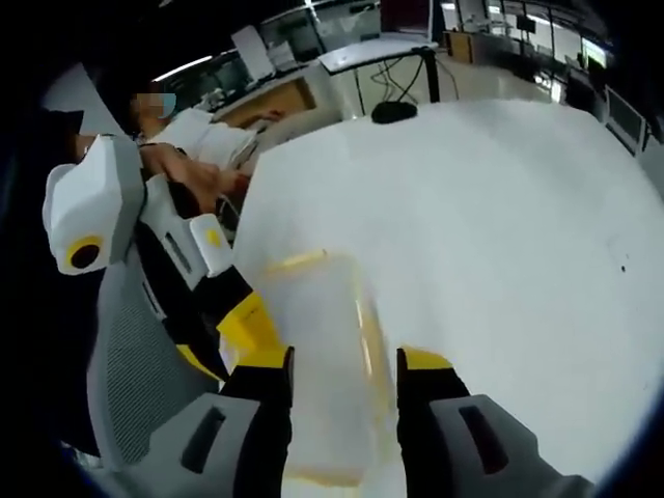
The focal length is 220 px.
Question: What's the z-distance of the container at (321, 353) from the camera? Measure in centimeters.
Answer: around 19.8 cm

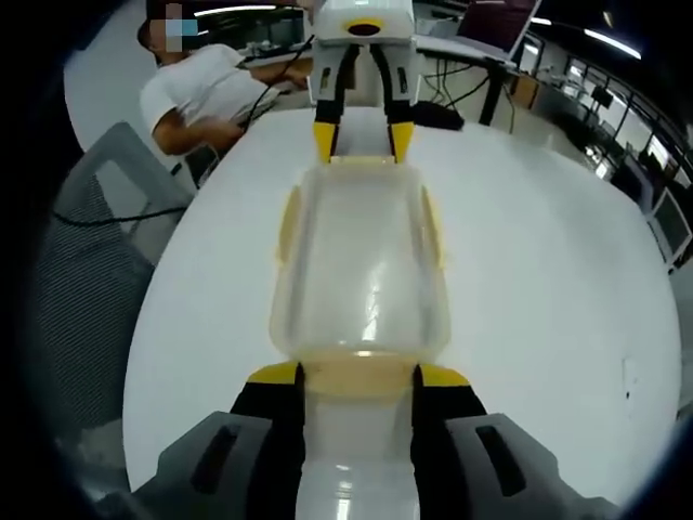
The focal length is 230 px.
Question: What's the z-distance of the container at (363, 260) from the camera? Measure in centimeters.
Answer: around 17.8 cm

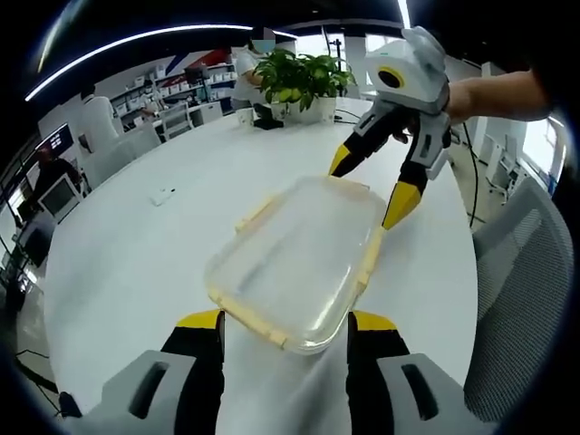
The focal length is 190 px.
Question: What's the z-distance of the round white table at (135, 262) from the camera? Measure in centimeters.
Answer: around 22.9 cm

